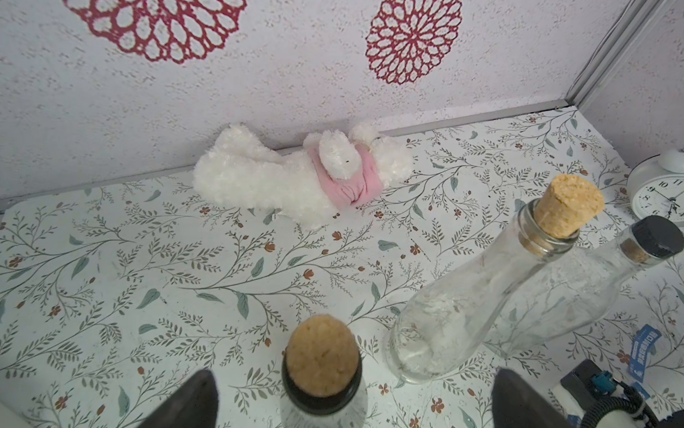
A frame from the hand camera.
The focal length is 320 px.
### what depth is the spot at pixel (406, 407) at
Approximately 38.2 cm.

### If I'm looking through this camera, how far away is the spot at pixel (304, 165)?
Its depth is about 43.9 cm.

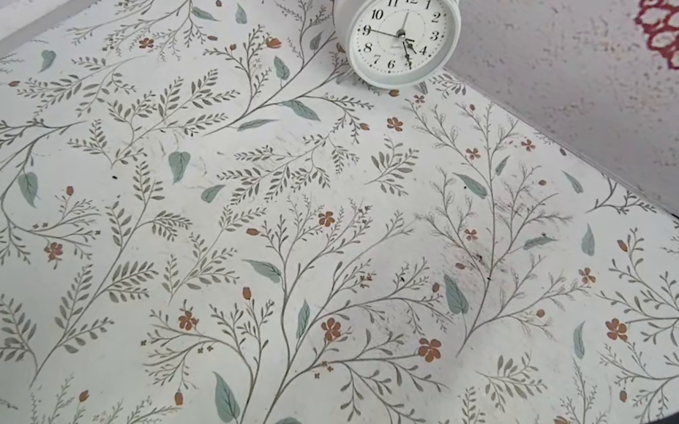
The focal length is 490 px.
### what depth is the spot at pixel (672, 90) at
Approximately 48.3 cm.

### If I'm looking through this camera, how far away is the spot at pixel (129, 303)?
Its depth is about 33.7 cm.

